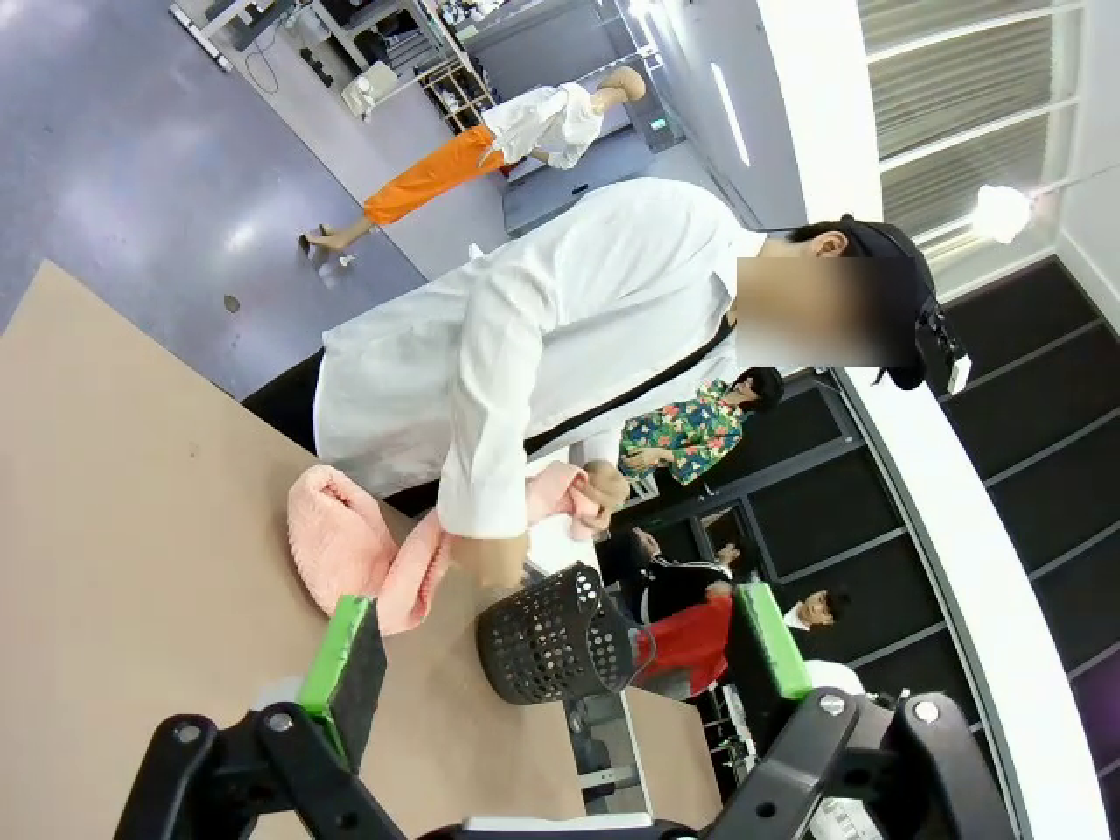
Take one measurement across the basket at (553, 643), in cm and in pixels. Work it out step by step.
True size ≈ 20.7 cm
Edge pixels: (532, 585), (586, 695)
Size in pixels = sqrt((586 - 532)^2 + (695 - 585)^2) = 123 px
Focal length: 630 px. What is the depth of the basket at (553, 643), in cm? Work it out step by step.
Depth = focal length * true size / size in pixels = 630 * 20.7 / 123 = 106.0 cm
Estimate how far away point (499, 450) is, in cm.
70.2
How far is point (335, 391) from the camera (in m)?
0.842
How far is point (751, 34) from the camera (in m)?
3.206
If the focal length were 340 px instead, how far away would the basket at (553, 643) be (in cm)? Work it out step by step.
Depth = focal length * true size / size in pixels = 340 * 20.7 / 123 = 57.2 cm
